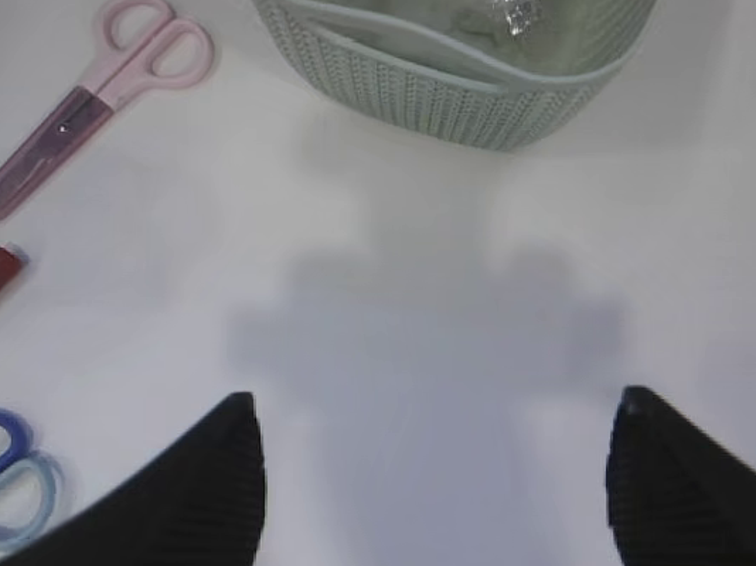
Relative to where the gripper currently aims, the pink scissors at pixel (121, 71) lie 13.1 centimeters left and 2.4 centimeters up.
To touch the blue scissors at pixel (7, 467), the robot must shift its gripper 15.4 centimeters left, 10.1 centimeters down and 10.6 centimeters forward.
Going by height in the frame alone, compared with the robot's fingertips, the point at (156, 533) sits lower.
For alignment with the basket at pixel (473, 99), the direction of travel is right.
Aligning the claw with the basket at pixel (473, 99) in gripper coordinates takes 1.7 centimeters right and 2.4 centimeters up.
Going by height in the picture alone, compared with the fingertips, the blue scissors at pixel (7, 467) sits lower.
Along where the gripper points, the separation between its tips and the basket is 14.9 centimeters.
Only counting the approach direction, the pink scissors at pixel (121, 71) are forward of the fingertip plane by 21.4 centimeters.
